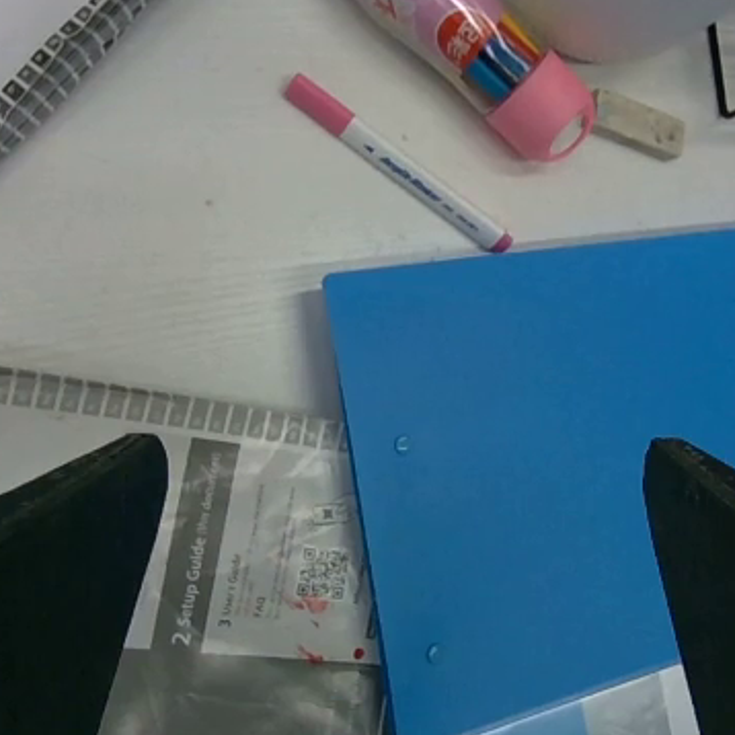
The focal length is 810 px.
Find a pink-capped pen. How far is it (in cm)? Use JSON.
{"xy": [302, 93], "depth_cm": 34.5}
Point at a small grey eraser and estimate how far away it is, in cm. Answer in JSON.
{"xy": [627, 120], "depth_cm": 40.3}
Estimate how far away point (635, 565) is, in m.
0.369
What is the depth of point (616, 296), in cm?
38.1
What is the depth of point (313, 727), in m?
0.325
